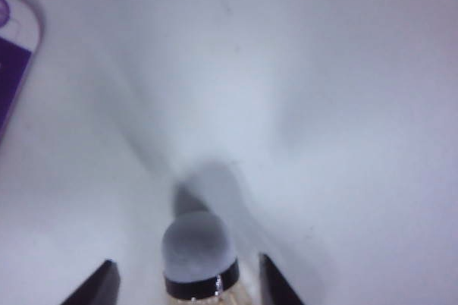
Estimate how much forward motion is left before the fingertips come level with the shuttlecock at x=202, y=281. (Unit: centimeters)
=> 0.9
